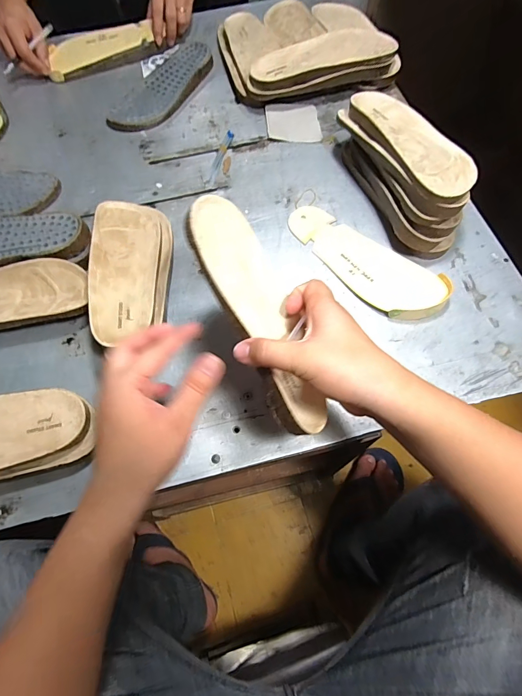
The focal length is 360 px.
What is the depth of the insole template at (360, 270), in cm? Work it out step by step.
Edges: (287, 224), (443, 307)
Physical size across the view ≈ 26.4 cm
Apparent size = √((443 - 287)² + (307 - 224)²) = 177 px
Depth = focal length · physical size / apparent size = 360 · 26.4 / 177 = 53.7 cm
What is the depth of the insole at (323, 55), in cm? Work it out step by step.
Edges: (249, 75), (397, 41)
Physical size across the view ≈ 27.5 cm
Apparent size = √((397 - 249)² + (75 - 41)²) = 152 px
Depth = focal length · physical size / apparent size = 360 · 27.5 / 152 = 65.1 cm
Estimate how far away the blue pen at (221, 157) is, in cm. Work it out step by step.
Edges: (231, 131), (208, 184)
Physical size across the view ≈ 10.4 cm
Apparent size = √((231 - 208)² + (184 - 131)²) = 58 px
Depth = focal length · physical size / apparent size = 360 · 10.4 / 58 = 64.6 cm
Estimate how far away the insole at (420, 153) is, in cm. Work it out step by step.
Edges: (356, 93), (469, 191)
Physical size across the view ≈ 22.1 cm
Apparent size = √((469 - 356)² + (191 - 93)²) = 150 px
Depth = focal length · physical size / apparent size = 360 · 22.1 / 150 = 53.0 cm
